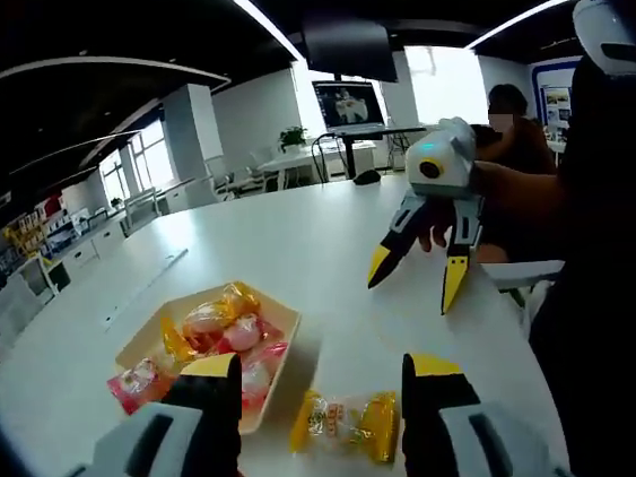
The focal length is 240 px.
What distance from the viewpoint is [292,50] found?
2.907 m

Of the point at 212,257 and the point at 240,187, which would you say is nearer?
the point at 212,257

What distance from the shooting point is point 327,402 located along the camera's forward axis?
13.5 centimetres

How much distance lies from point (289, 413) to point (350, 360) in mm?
71

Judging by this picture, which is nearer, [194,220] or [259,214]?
[259,214]

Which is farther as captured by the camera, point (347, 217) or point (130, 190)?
point (130, 190)

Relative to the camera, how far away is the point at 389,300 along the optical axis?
0.248 m

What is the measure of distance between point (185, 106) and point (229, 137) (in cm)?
120.9

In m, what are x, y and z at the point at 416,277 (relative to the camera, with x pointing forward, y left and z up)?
(0.272, -0.120, -0.048)

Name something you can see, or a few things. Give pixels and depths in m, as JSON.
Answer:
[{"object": "bowl", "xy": [275, 329], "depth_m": 0.218}, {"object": "table", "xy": [292, 231], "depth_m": 0.487}]

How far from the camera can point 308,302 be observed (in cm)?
27.2

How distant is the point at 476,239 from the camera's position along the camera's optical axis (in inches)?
7.86

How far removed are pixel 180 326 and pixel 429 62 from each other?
507.9cm

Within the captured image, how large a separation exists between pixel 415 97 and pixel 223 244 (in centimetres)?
457.1

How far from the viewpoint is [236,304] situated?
0.778 feet

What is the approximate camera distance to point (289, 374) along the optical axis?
0.183m

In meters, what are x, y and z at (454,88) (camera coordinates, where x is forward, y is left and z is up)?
(3.296, -2.565, 2.839)

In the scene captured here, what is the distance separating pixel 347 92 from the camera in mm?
905
